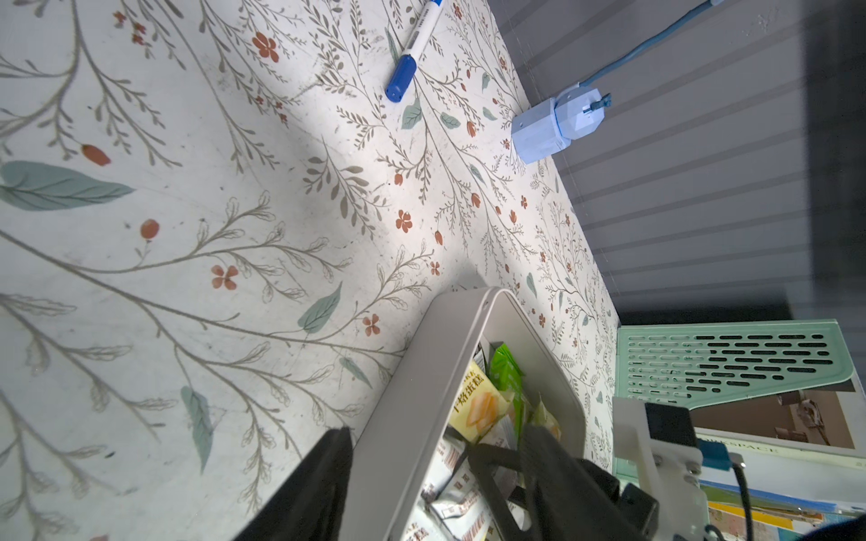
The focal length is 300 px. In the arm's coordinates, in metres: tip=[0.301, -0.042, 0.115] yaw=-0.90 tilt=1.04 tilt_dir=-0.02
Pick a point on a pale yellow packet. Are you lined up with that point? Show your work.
Pale yellow packet: pixel (479, 406)
Going straight down, the gripper lands at: (296, 407)
Gap right in the image ≈ 0.119 m
Gap up in the image ≈ -0.009 m
Image right, in the arm's axes = (cos(yaw), sin(yaw)) = (cos(-0.90), sin(-0.90)) = (0.622, -0.783)
Image up, in the arm's axes = (-sin(yaw), cos(yaw)) = (0.783, 0.622)
Move = gap right * image right + gap up * image up = 0.119 * (0.622, -0.783) + (-0.009) * (0.783, 0.622) = (0.067, -0.099) m
New position = tip + move = (0.301, -0.042) + (0.067, -0.099) = (0.368, -0.141) m
Distance to move = sqrt(0.067^2 + (-0.099)^2) = 0.120 m
Lined up (within 0.02 m)? 0.120 >= 0.02, so no
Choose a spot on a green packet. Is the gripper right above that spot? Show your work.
Green packet: pixel (506, 376)
Going straight down, the gripper lands at: (296, 407)
Gap right in the image ≈ 0.173 m
Gap up in the image ≈ 0.008 m
Image right, in the arm's axes = (cos(yaw), sin(yaw)) = (cos(-0.90), sin(-0.90)) = (0.622, -0.783)
Image up, in the arm's axes = (-sin(yaw), cos(yaw)) = (0.783, 0.622)
Move = gap right * image right + gap up * image up = 0.173 * (0.622, -0.783) + 0.008 * (0.783, 0.622) = (0.114, -0.130) m
New position = tip + move = (0.301, -0.042) + (0.114, -0.130) = (0.415, -0.172) m
Distance to move = sqrt(0.114^2 + (-0.130)^2) = 0.173 m
Lined up (within 0.02 m)? 0.173 >= 0.02, so no
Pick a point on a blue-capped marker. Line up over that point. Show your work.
Blue-capped marker: pixel (407, 64)
Going straight down, the gripper lands at: (296, 407)
Gap right in the image ≈ 0.051 m
Gap up in the image ≈ 0.234 m
Image right, in the arm's axes = (cos(yaw), sin(yaw)) = (cos(-0.90), sin(-0.90)) = (0.622, -0.783)
Image up, in the arm's axes = (-sin(yaw), cos(yaw)) = (0.783, 0.622)
Move = gap right * image right + gap up * image up = 0.051 * (0.622, -0.783) + 0.234 * (0.783, 0.622) = (0.215, 0.106) m
New position = tip + move = (0.301, -0.042) + (0.215, 0.106) = (0.516, 0.064) m
Distance to move = sqrt(0.215^2 + 0.106^2) = 0.240 m
Lined up already (within 0.02 m)? 0.240 >= 0.02, so no
